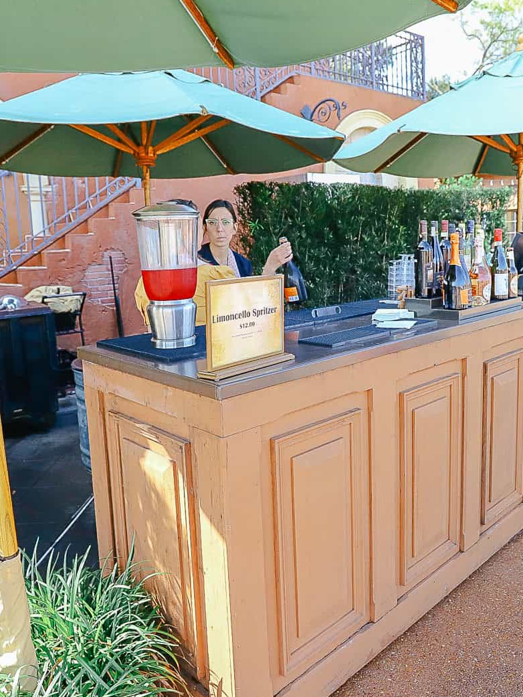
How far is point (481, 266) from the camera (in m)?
2.75
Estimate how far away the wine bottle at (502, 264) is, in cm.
287.5
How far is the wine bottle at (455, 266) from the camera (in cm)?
254.5
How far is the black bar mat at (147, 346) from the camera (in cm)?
198.2
